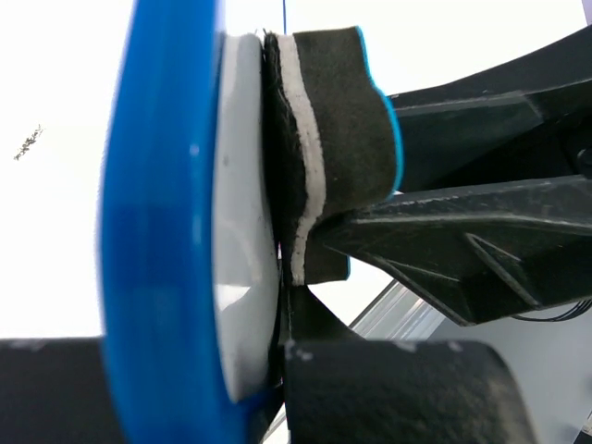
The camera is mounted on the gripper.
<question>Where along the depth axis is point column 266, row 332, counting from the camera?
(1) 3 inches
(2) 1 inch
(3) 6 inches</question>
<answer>(1) 3 inches</answer>
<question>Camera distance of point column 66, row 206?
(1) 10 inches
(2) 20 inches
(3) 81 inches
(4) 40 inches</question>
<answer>(1) 10 inches</answer>
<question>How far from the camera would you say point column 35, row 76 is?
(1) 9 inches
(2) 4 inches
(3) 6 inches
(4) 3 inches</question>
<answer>(1) 9 inches</answer>
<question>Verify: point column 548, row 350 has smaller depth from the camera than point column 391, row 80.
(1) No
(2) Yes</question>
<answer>(1) No</answer>
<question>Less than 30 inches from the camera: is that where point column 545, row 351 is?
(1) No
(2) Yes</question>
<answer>(2) Yes</answer>
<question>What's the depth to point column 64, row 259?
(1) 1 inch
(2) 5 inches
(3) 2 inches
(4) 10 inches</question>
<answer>(4) 10 inches</answer>
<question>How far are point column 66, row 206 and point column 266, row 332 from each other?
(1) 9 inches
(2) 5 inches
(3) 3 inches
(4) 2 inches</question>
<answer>(1) 9 inches</answer>
